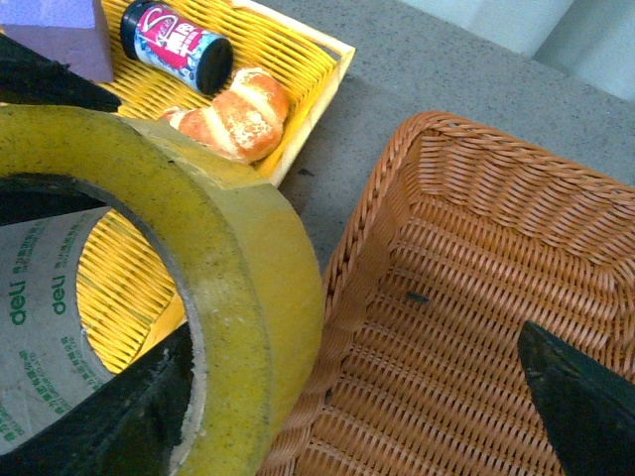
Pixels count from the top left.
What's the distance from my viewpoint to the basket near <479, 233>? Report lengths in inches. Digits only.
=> 12
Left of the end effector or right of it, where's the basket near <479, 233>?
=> right
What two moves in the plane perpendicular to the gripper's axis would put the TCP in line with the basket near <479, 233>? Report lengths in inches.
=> right: 5, down: 3
